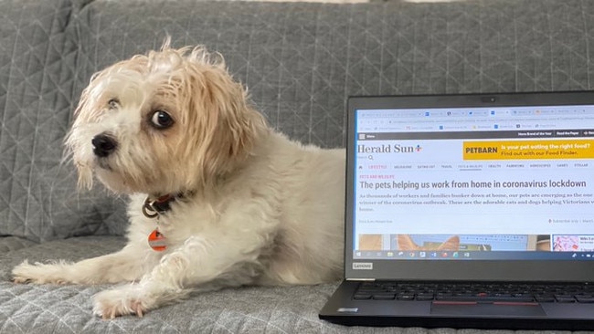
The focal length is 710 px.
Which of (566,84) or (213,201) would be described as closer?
(213,201)

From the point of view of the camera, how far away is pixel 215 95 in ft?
4.09

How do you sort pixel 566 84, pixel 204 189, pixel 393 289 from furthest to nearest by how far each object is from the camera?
pixel 566 84 → pixel 204 189 → pixel 393 289

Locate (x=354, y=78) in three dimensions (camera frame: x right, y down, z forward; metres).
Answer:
(0.14, -0.22, 1.72)

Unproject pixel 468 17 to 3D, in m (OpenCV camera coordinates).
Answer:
(0.42, -0.36, 1.74)

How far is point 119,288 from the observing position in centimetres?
113

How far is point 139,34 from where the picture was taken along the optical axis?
1838mm

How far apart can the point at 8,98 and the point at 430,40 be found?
1.08 metres

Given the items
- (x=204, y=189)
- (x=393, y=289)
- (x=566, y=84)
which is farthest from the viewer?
(x=566, y=84)

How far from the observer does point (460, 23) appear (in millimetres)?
1733

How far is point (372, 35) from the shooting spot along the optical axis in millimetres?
1748

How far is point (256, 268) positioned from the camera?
1.29 metres

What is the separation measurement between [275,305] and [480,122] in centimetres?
45

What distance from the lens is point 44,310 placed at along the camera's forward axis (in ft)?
3.45

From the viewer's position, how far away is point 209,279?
1194mm

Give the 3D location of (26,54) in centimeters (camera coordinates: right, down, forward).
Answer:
(-71, -29, 185)

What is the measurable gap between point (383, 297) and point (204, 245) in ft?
1.11

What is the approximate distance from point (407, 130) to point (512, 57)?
1.99ft

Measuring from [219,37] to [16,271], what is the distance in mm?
779

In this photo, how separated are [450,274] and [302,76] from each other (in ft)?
2.47

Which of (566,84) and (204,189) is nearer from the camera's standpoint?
(204,189)

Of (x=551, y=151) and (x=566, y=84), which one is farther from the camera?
(x=566, y=84)

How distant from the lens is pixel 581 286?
1088mm
